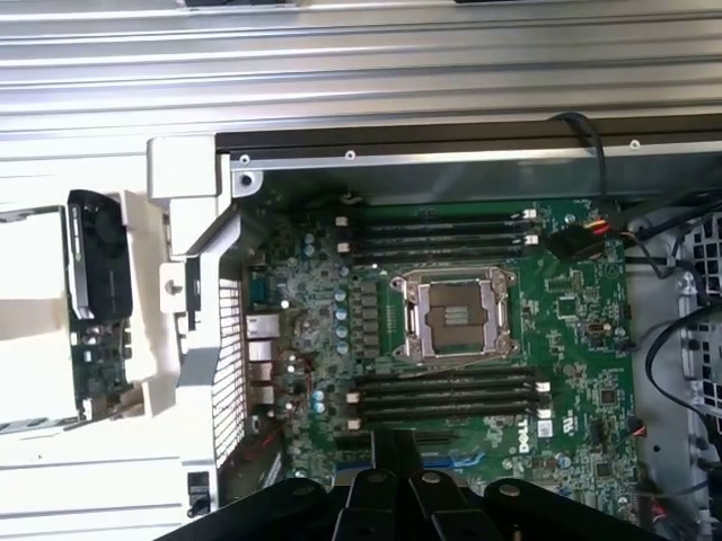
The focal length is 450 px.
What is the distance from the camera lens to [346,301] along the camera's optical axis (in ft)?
1.174

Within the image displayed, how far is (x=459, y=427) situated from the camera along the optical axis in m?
0.356

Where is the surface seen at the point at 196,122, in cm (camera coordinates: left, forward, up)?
(14.1, 38.3, 13.3)

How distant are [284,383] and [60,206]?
20.3cm

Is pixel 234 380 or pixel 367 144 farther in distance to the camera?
pixel 234 380

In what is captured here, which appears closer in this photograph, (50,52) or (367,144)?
(367,144)

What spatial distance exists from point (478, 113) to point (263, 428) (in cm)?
31.2

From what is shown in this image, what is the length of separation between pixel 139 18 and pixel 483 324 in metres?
0.396

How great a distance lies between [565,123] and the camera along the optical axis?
213 millimetres

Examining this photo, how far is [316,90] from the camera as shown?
1.256 feet

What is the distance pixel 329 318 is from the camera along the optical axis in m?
0.358

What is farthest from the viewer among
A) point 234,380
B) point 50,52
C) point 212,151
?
point 50,52

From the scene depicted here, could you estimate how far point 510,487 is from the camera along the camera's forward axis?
104 millimetres

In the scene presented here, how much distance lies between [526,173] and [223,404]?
0.691 ft

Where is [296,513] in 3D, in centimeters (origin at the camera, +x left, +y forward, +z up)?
(1.4, 9.4, -5.0)

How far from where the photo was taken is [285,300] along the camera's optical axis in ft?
1.175

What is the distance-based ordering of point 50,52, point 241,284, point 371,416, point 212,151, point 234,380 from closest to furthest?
1. point 212,151
2. point 234,380
3. point 241,284
4. point 371,416
5. point 50,52

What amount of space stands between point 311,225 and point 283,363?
11.2cm

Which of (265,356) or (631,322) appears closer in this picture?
(265,356)

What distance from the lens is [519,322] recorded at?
360 millimetres

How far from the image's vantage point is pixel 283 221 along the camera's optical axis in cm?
36.1

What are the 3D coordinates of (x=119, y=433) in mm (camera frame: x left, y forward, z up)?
(203, 370, -133)

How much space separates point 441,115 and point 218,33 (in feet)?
0.683
